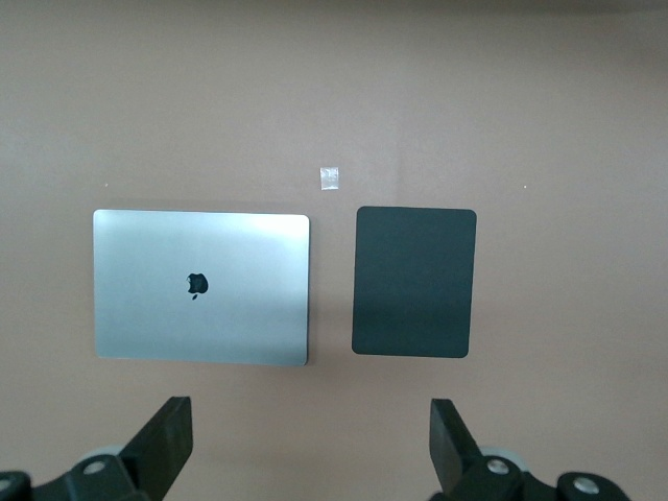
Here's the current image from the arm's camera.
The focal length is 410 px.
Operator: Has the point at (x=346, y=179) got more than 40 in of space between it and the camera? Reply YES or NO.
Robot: NO
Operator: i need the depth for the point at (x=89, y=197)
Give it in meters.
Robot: It's about 0.570 m away.
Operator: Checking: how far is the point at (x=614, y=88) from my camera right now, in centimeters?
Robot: About 53.2 cm from the camera.
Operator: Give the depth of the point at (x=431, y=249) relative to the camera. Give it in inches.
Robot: Looks like 21.9 in.
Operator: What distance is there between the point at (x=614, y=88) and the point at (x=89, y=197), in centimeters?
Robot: About 73.4 cm.
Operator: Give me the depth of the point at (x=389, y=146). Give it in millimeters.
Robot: 549 mm.
